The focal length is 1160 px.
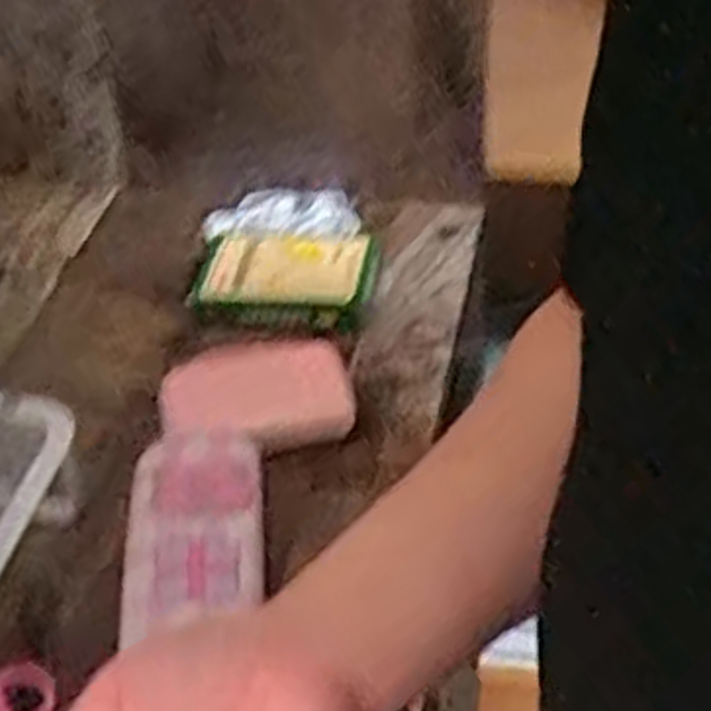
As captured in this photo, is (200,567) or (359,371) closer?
(200,567)

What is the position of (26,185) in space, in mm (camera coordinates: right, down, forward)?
(-232, -120, 820)

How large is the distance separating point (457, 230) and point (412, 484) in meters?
0.373

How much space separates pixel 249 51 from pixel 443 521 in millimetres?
537

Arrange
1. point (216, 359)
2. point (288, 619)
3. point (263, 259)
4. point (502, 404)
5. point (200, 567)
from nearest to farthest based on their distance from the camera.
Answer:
point (288, 619), point (502, 404), point (200, 567), point (216, 359), point (263, 259)

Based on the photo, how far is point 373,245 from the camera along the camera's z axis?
0.724 m

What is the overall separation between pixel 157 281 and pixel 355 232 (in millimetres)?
130

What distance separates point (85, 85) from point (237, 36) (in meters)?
0.119

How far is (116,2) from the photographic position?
775mm

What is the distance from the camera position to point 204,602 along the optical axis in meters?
0.491

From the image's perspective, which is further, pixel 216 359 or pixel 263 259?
pixel 263 259

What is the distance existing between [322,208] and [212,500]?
292mm

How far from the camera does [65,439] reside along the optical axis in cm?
52.8

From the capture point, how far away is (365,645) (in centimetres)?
37.3

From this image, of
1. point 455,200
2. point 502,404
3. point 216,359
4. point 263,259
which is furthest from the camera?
point 455,200

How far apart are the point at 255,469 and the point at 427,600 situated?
0.644 ft

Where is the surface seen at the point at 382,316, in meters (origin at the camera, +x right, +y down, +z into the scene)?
(0.016, -0.023, 0.694)

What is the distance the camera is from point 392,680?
37.3 centimetres

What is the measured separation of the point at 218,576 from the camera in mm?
501

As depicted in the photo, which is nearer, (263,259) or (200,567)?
(200,567)

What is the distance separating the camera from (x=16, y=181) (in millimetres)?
813

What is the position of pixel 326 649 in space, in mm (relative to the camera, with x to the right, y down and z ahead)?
(-9, 95, 371)

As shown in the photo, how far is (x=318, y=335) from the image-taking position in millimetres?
669
